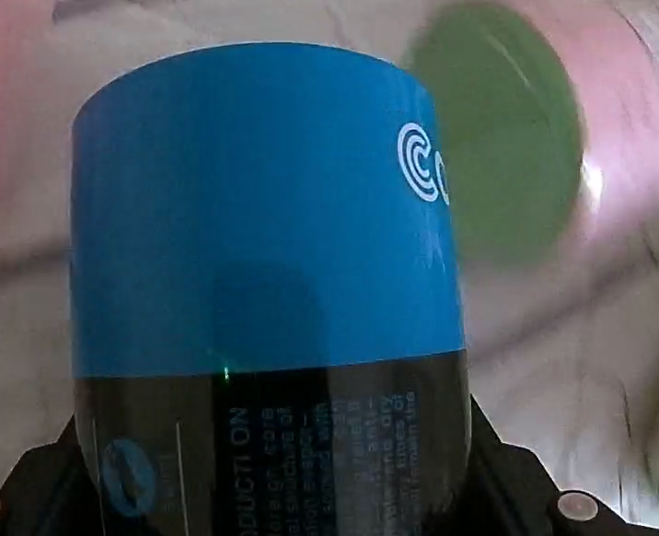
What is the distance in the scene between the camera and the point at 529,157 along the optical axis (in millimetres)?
103

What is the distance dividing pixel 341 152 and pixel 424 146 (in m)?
0.017

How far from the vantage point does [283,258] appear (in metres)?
0.064

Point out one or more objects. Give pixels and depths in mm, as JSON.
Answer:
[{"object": "blue-and-black cup", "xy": [270, 379], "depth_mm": 62}]

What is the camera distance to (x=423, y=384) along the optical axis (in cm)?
7.1

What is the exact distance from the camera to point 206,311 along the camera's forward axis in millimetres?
62

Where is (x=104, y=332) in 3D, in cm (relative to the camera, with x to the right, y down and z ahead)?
(-2.8, 0.8, 6.7)

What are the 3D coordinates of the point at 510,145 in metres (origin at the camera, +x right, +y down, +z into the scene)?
(0.036, -0.024, 0.106)

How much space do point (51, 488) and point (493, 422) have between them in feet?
0.362

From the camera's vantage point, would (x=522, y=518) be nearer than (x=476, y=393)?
Yes

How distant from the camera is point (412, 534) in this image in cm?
6.6

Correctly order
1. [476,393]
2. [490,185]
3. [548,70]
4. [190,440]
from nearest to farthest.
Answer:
1. [190,440]
2. [548,70]
3. [490,185]
4. [476,393]

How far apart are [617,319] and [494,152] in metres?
0.087

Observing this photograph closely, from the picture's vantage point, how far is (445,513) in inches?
2.81

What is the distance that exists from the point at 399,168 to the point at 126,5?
0.113m

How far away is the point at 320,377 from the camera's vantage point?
63 mm

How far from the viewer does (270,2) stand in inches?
6.09

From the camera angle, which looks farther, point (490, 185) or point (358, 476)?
point (490, 185)
